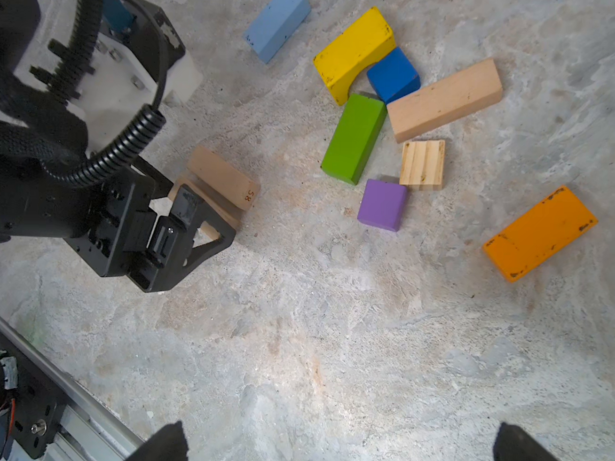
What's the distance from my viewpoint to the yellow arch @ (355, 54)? Around 24.6 cm
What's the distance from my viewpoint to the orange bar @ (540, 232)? Around 18.2 cm
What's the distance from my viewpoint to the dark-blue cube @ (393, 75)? Around 24.4 cm
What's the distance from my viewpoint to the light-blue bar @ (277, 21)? Around 30.2 cm
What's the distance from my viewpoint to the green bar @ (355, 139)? Around 24.9 cm
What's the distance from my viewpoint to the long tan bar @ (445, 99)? Around 22.4 cm
